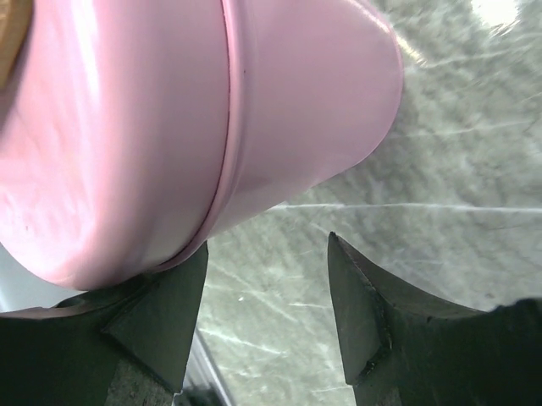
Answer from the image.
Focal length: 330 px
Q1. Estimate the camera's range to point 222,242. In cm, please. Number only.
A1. 27.5

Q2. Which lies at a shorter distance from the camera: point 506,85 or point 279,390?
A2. point 506,85

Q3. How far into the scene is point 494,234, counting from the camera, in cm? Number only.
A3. 17.1

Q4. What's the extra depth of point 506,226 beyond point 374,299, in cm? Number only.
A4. 8.8

